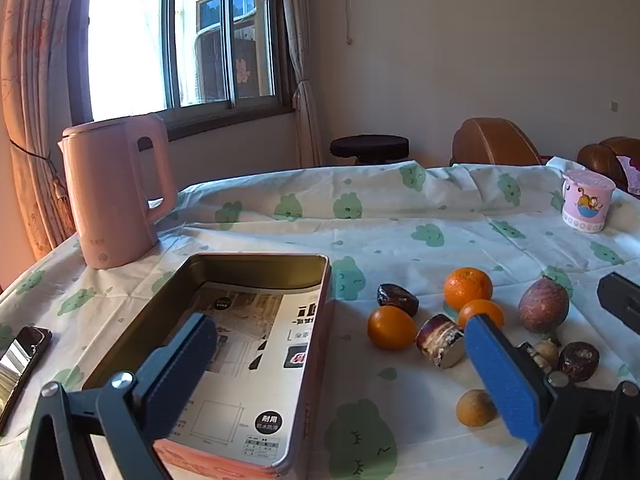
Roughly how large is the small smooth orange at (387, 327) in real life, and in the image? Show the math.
Real size ≈ 3.8 cm
Edges: (367, 327), (416, 327)
Size in pixels = 416 - 367 = 49 px
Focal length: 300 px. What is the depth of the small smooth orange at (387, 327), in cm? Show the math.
Depth = focal length * real size / size in pixels = 300 * 3.8 / 49 = 23.3 cm
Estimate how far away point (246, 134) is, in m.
1.78
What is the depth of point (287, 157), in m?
2.31
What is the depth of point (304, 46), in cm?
204.7
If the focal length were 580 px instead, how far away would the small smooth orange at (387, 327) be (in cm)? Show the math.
Depth = focal length * real size / size in pixels = 580 * 3.8 / 49 = 45.0 cm
